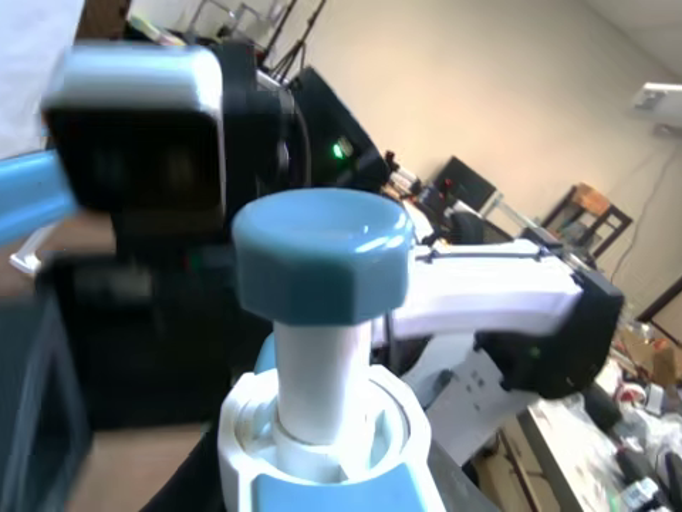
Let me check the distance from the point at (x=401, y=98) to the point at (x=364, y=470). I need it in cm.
390.8cm
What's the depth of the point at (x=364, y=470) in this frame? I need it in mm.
71mm
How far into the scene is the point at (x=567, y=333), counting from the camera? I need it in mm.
373mm
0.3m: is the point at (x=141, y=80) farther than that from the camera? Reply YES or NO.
NO
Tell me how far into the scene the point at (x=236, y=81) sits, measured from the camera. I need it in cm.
12.4cm
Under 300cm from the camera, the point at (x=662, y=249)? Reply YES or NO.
NO
